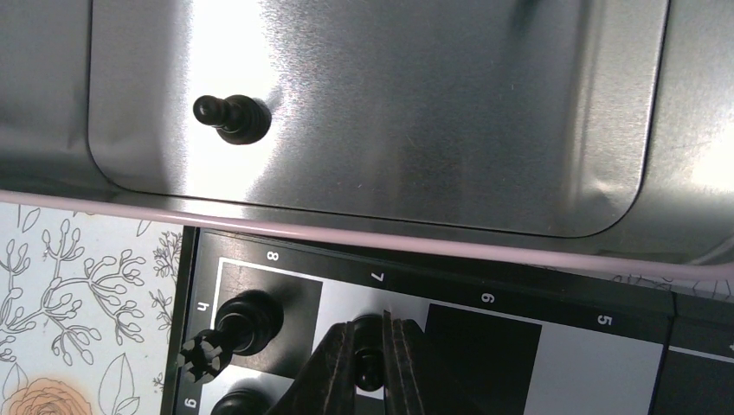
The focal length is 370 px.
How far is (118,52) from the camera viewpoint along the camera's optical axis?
12.6 centimetres

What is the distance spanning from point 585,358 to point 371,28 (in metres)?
0.115

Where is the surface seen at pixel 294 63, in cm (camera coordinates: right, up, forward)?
(-2.4, 4.8, 12.0)

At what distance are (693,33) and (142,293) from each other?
190mm

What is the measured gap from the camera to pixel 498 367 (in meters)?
0.105

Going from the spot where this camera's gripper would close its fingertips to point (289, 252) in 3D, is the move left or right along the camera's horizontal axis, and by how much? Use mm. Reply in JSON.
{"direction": "left", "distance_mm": 25}

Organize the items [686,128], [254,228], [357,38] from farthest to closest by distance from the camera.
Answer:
[357,38]
[686,128]
[254,228]

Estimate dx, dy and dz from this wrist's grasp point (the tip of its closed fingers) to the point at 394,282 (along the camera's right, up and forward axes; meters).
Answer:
(0.005, 0.013, 0.012)

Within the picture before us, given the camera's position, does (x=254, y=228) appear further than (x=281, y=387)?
No

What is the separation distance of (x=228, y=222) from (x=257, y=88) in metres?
0.067

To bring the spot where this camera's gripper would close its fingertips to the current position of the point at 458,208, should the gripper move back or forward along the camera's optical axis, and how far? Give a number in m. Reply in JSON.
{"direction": "forward", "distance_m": 0.021}

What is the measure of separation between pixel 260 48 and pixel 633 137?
0.389 ft

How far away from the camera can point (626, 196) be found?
0.110 metres

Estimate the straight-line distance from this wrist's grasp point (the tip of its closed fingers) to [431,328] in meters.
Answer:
0.020

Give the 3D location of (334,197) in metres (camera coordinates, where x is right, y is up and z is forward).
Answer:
(-0.011, 0.004, 0.121)

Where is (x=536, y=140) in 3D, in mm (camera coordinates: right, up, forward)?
(51, 21, 113)

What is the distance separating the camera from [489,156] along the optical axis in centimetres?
11.5

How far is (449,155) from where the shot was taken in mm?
116

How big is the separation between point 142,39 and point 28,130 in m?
0.046

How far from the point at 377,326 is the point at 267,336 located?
0.105ft

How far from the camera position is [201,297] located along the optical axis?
0.376 feet

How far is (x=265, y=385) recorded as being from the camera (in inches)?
4.48

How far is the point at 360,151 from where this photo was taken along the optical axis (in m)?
0.119

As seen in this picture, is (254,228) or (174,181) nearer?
(254,228)

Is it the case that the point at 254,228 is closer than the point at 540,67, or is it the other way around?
the point at 254,228

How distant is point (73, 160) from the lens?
0.395ft

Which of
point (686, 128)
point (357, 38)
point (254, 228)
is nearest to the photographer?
point (254, 228)
